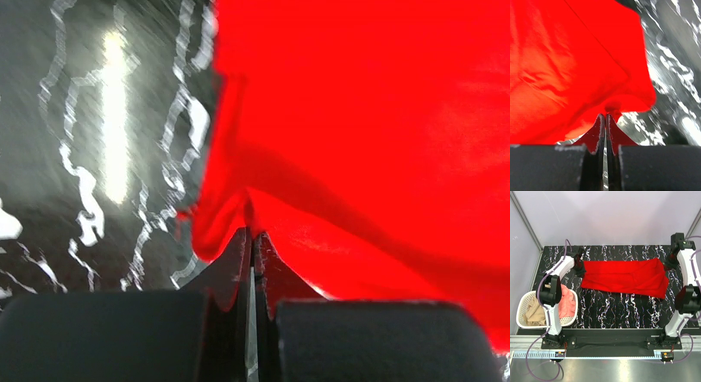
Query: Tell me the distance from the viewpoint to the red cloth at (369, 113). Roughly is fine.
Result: around 17 cm
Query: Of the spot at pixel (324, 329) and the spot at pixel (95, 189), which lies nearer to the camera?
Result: the spot at pixel (324, 329)
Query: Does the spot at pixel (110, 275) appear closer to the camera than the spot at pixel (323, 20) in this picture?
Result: no
